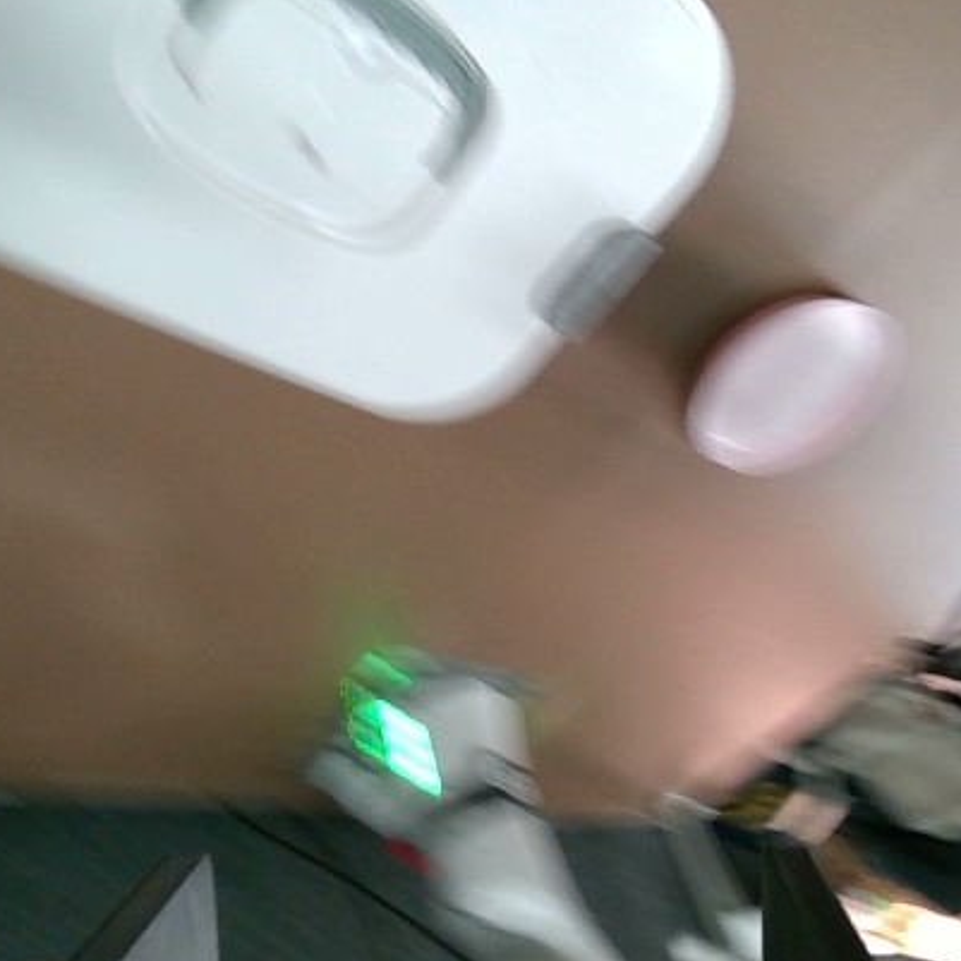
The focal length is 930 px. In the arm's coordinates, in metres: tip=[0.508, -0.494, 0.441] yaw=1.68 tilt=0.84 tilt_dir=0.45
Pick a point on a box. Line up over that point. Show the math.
Box: pixel (255, 149)
Going straight down, the gripper lands at: (238, 115)
Offset right in the picture ≈ 0.003 m
Offset up in the picture ≈ -0.014 m
Picture right, in the arm's axes = (cos(yaw), sin(yaw)) = (cos(1.68), sin(1.68)) = (-0.109, 0.994)
Picture up, in the arm's axes = (-sin(yaw), cos(yaw)) = (-0.994, -0.109)
Move = offset right · picture right + offset up · picture up = 0.003 · (-0.109, 0.994) + (-0.014) · (-0.994, -0.109) = (0.014, 0.005) m
New position = tip + move = (0.508, -0.494) + (0.014, 0.005) = (0.522, -0.489) m
Distance to move = √(0.014² + 0.005²) = 0.015 m
Lined up already (within 0.02 m)? 0.015 < 0.02, so yes
